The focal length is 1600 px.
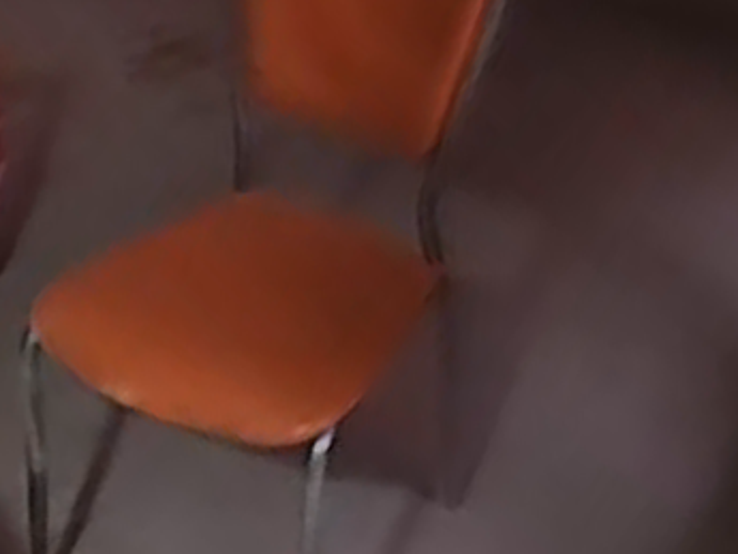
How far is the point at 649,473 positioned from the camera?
228.0cm

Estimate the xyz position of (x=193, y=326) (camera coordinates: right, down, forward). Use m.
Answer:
(-0.179, 0.050, 1.629)

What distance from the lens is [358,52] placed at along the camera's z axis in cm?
180.0

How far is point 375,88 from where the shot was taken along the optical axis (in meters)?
1.825

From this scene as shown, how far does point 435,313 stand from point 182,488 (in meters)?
0.396

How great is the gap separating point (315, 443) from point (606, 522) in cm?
78.6

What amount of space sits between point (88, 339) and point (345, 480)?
21.35 inches

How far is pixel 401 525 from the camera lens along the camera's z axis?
204.6 centimetres

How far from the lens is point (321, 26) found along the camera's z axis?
1800 millimetres

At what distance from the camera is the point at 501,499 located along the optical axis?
2146 mm

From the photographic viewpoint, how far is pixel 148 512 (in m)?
2.077

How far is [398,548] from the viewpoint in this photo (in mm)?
2032

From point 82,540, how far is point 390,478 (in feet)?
1.351

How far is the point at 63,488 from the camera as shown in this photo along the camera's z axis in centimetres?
206.2

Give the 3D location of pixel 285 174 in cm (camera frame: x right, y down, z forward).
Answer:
(-10.2, -12.6, 195.2)

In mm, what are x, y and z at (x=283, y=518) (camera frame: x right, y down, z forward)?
(-109, 306, 2038)

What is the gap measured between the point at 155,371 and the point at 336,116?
0.441m
